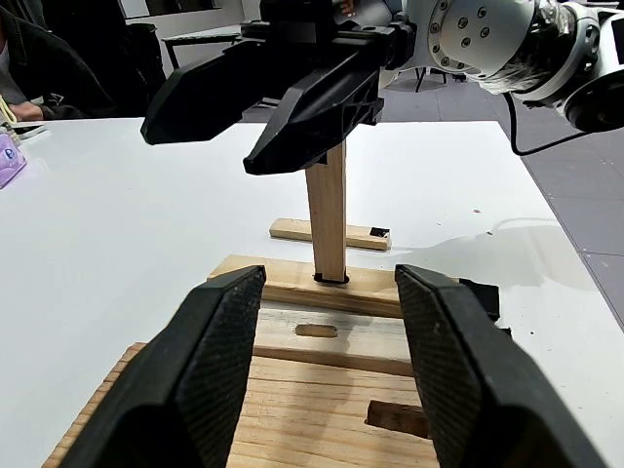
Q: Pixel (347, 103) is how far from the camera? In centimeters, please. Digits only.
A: 12.0
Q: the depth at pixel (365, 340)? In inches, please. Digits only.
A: 8.1
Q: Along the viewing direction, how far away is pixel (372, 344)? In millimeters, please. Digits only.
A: 203
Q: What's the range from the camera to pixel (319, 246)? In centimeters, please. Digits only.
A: 22.6
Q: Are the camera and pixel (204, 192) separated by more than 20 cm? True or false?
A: true
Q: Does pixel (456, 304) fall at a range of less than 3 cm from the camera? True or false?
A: false
